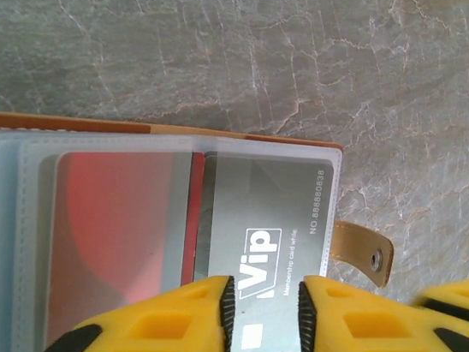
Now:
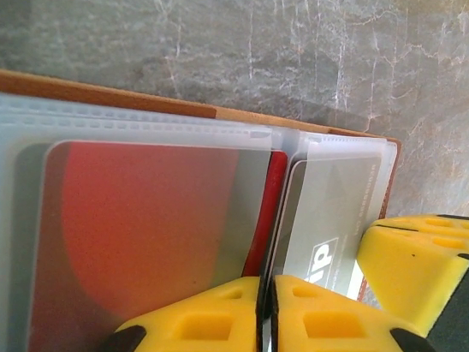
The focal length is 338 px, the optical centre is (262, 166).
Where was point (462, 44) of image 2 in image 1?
[403, 35]
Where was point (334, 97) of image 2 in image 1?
[251, 85]
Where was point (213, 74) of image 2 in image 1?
[132, 73]
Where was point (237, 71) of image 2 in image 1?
[153, 70]
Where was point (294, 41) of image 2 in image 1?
[201, 46]
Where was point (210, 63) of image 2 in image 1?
[129, 66]
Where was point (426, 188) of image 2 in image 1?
[393, 169]
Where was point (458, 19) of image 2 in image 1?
[389, 13]
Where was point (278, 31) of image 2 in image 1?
[184, 39]
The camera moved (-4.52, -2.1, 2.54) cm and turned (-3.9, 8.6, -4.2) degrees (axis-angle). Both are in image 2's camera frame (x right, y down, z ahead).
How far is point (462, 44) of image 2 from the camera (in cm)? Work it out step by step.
Match in image 1: (403, 35)
Lens distortion: small
Corrected for the turn = (403, 35) rotated by (3.9, -8.6, 4.2) degrees = (359, 24)
Disparity in x = 359 - 462 = -103 px
Pixels from centre = 359 - 262 = 97 px
Depth = (focal length * move right - pixels from centre * move ahead) / disparity = (338 * (-4.52) - 97 * 2.54) / (-103) = (-1527.76 - 246.38) / (-103) = -1774.14 / (-103) = 17.2 cm
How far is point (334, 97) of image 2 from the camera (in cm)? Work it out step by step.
Match in image 1: (251, 85)
Lens distortion: small
Corrected for the turn = (251, 85) rotated by (3.9, -8.6, 4.2) degrees = (206, 56)
Disparity in x = 206 - 334 = -128 px
Pixels from centre = 206 - 262 = -56 px
Depth = (focal length * move right - pixels from centre * move ahead) / disparity = (338 * (-4.52) - (-56) * 2.54) / (-128) = (-1527.76 - (-142.24)) / (-128) = -1385.52 / (-128) = 10.8 cm
